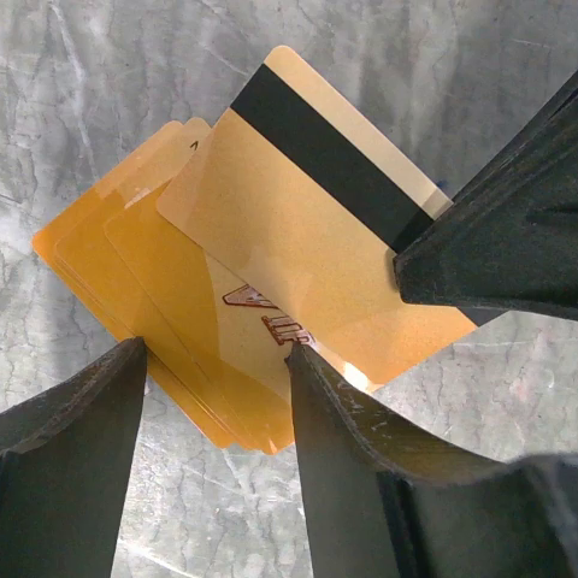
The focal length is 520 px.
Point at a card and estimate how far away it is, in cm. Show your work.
Pixel: (301, 199)
Edges: (216, 124), (468, 330)
Size in pixels = sqrt((468 - 216)^2 + (330 - 124)^2) = 325 px
Real size: about 8.7 cm
Depth = focal length * real size / size in pixels = 520 * 8.7 / 325 = 13.9 cm
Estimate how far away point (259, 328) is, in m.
0.148
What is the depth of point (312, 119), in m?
0.129
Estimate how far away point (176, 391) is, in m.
0.155
